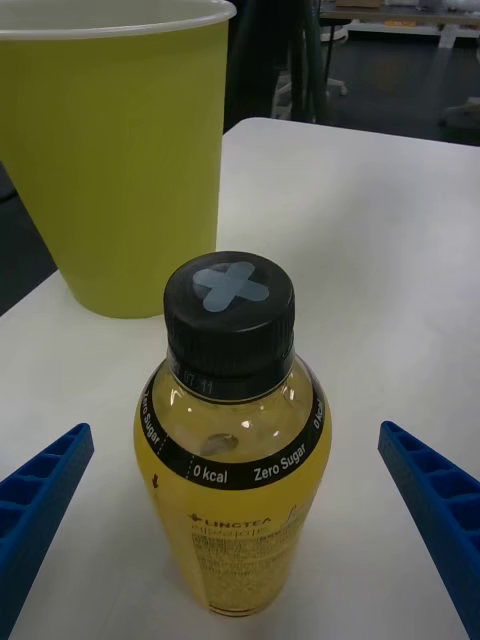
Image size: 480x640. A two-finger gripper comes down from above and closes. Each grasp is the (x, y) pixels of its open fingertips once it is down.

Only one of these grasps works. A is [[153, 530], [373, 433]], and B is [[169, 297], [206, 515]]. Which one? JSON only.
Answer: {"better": "B", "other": "slips"}

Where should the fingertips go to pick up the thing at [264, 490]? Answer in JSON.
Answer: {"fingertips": [[120, 329], [326, 488]]}

